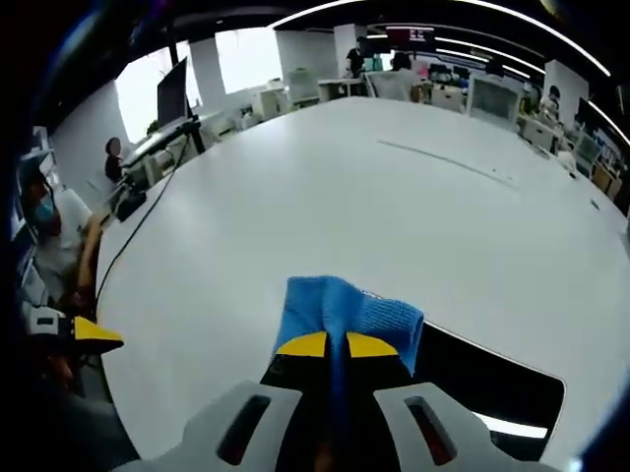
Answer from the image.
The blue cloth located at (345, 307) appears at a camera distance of 117 mm.
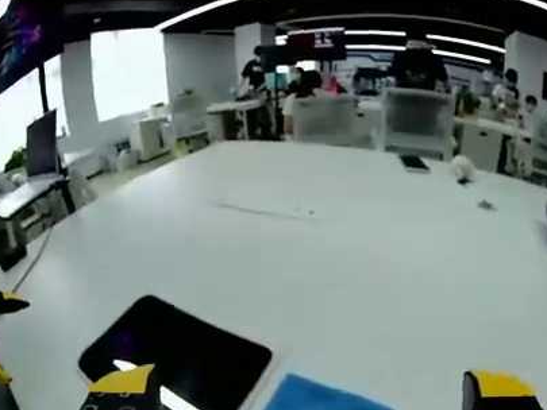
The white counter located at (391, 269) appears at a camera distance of 396 mm.
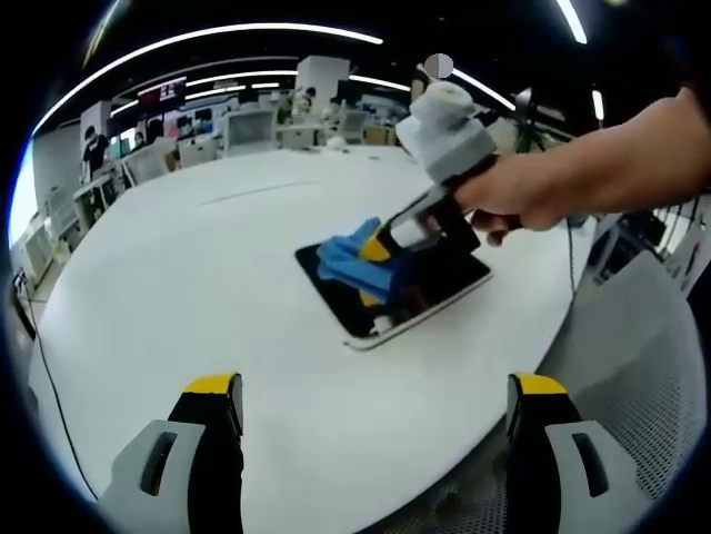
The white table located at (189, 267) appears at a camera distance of 251 mm.
